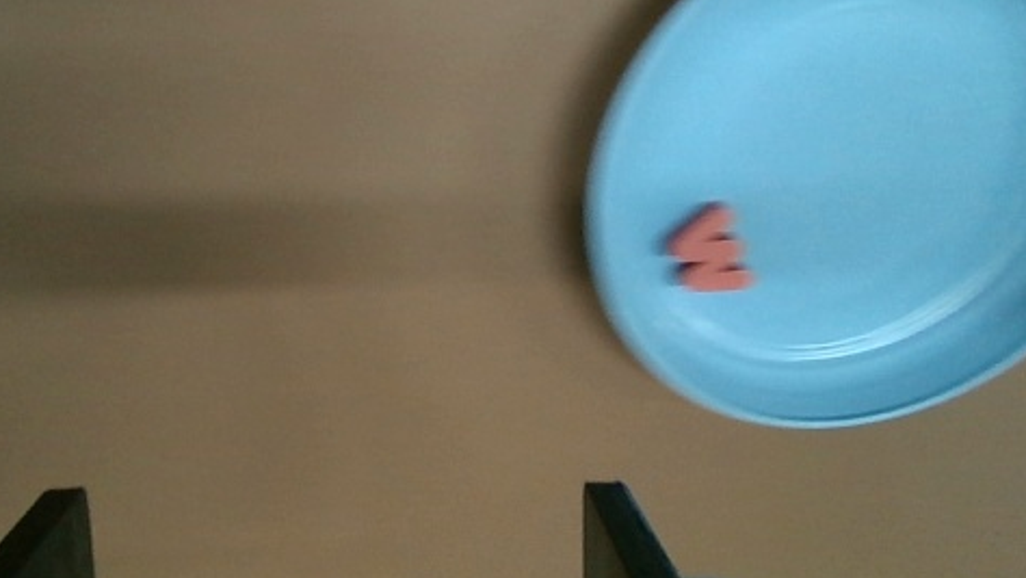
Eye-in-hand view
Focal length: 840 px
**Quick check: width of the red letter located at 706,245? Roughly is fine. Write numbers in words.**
two centimetres

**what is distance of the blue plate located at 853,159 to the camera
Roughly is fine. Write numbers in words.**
thirty centimetres

